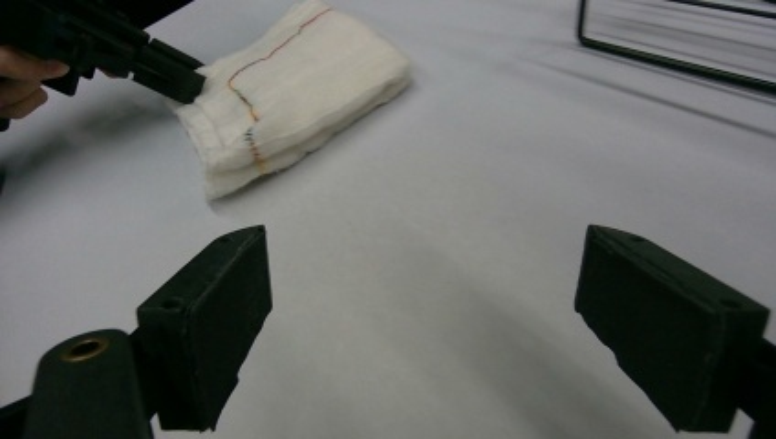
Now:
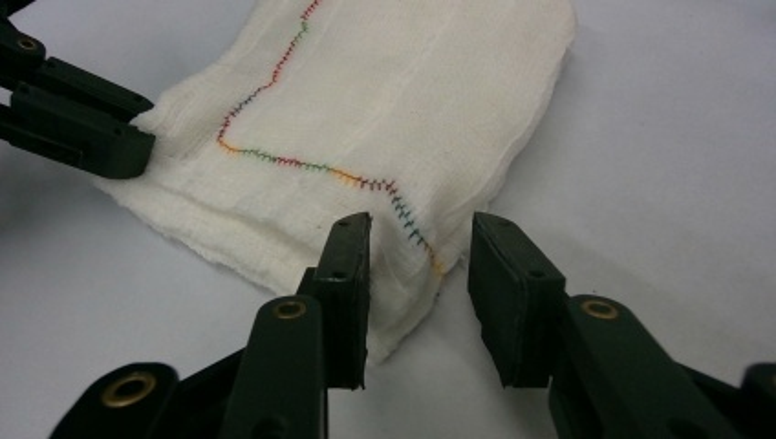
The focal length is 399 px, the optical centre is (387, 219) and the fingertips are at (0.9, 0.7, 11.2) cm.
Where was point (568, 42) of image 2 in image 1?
[390, 77]
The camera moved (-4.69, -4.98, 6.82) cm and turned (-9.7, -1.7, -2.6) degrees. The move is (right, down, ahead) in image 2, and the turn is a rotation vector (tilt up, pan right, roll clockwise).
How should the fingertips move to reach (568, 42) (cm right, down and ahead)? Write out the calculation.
Same point in image 1: (390, 77)
Lens distortion: small
With the camera's turn undone = (390, 77) rotated by (9.7, 1.7, 2.6) degrees = (411, -4)
Parallax in x = 411 - 568 = -157 px
Pixels from centre = 411 - 387 = 24 px
Depth = (focal length × move right - pixels from centre × move ahead) / parallax = (399 × (-4.69) - 24 × 6.82) / (-157) = (-1871.31 - 163.68) / (-157) = -2034.99 / (-157) = 13.0 cm
Right of the camera = (x - centre x) × depth / focal length = (568 - 387) × 13.0 / 399 = 5.9 cm
Down from the camera = (y - centre y) × depth / focal length = (42 - 219) × 13.0 / 399 = -5.8 cm
Offset = (right, down, depth) - fingertips = (5.9, -5.8, 13.0) - (0.9, 0.7, 11.2) = (5.0, -6.5, 1.8) cm
Between the fingers? no
